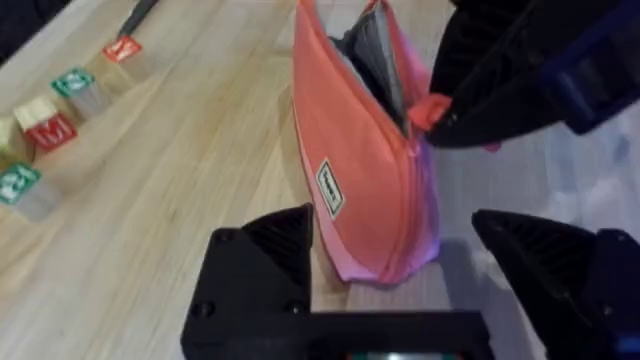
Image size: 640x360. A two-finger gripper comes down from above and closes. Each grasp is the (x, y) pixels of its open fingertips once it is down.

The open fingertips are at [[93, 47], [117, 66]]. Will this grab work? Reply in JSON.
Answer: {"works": false, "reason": "finger_hits_object"}

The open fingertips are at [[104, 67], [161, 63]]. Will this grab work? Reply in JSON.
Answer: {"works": true}

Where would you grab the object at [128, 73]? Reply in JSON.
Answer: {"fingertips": [[109, 81], [156, 54]]}

